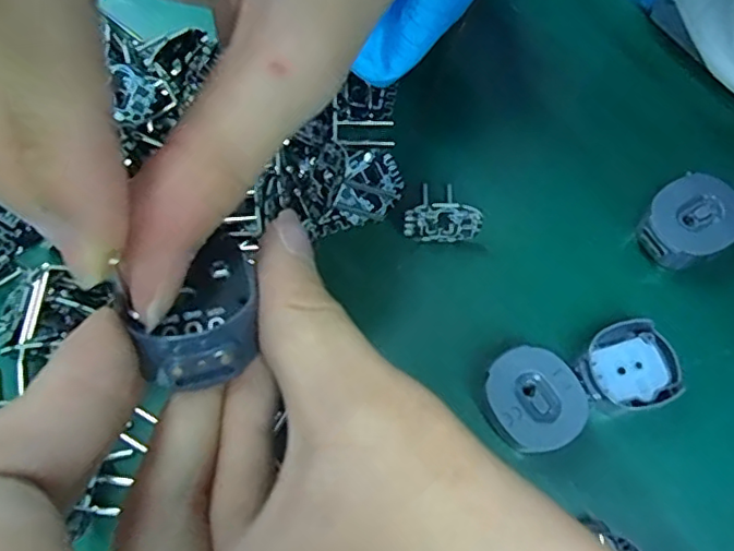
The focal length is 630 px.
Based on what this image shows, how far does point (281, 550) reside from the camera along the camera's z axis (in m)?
0.074

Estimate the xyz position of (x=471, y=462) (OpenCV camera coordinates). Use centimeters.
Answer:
(1.4, 2.5, 8.6)

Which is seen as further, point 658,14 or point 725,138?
point 658,14

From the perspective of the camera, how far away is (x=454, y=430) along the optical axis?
9.0 cm

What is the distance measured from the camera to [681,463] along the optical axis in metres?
0.180

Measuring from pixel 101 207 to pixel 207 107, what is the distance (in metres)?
0.030

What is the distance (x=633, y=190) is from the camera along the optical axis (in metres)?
0.213

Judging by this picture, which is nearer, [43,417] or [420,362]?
[43,417]

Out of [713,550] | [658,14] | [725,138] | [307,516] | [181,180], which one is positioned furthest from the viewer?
[658,14]

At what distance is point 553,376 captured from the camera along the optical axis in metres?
0.174

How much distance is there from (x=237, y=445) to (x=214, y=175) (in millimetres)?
47

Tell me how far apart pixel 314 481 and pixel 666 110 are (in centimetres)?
19.5

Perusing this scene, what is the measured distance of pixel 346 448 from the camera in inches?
3.41

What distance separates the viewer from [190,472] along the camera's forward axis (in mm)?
103

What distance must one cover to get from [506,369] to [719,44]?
137mm

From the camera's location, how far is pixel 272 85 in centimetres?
11.1

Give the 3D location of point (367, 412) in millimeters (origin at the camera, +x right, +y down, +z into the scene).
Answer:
(0, 20, 91)

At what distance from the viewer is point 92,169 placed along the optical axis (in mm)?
86

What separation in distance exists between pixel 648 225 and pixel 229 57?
0.139 m

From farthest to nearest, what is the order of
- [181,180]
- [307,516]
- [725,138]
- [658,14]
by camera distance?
[658,14] → [725,138] → [181,180] → [307,516]

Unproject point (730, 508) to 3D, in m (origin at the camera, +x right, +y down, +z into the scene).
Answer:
(0.102, 0.065, 0.176)

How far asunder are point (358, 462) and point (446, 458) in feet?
0.040

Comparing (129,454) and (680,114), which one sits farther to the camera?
(680,114)
